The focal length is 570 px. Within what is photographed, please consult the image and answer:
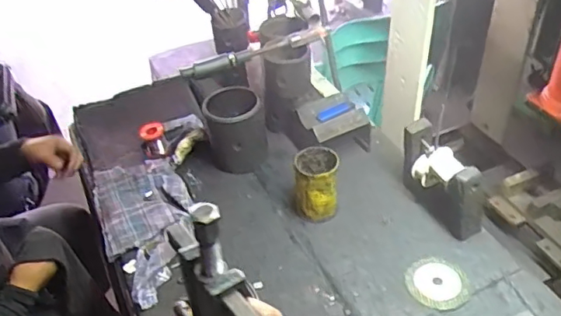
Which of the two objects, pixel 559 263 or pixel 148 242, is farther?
pixel 559 263

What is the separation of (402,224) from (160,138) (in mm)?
512

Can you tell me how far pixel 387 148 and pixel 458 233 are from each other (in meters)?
0.263

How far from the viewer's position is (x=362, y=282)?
2.977 ft

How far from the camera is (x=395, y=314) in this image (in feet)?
2.828

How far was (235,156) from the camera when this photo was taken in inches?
43.51

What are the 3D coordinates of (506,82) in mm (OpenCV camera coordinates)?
(586, -197, 1494)

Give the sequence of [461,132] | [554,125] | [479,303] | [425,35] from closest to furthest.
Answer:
[479,303] < [425,35] < [554,125] < [461,132]

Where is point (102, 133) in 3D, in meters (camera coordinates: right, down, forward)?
(-0.404, -0.056, 1.309)

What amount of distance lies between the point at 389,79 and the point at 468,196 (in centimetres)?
52.5

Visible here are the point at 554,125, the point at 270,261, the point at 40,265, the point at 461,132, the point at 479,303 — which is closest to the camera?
the point at 479,303

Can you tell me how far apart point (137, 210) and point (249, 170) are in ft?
0.741

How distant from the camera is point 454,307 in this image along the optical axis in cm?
86.9

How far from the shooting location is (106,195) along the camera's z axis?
43.55 inches

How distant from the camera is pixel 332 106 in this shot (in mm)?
1131

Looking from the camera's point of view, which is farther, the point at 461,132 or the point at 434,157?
the point at 461,132

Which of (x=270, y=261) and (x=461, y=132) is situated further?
(x=461, y=132)

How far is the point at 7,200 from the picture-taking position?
3.500 feet

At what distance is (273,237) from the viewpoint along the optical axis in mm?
1002

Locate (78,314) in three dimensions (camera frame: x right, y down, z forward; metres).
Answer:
(-0.388, 0.299, 1.102)

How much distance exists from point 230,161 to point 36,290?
438 millimetres

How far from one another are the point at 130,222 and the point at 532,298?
68.0 cm

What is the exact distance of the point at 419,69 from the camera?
1239 mm
